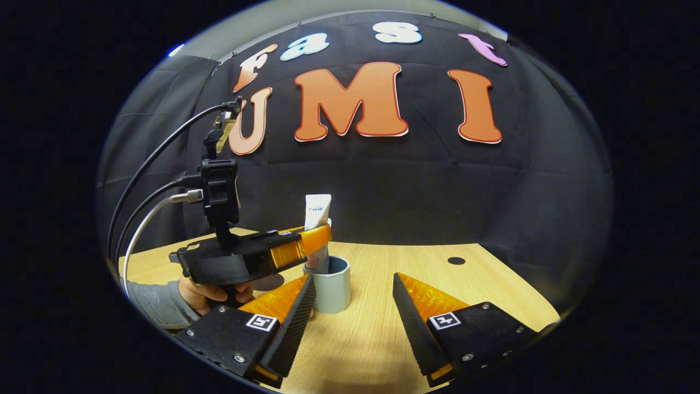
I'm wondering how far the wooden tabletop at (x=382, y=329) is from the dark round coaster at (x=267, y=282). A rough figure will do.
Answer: approx. 26 cm
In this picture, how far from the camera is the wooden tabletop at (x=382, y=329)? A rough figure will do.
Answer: approx. 19 cm
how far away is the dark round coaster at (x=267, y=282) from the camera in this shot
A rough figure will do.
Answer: approx. 31 cm
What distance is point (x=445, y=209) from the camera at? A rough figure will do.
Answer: approx. 47 cm
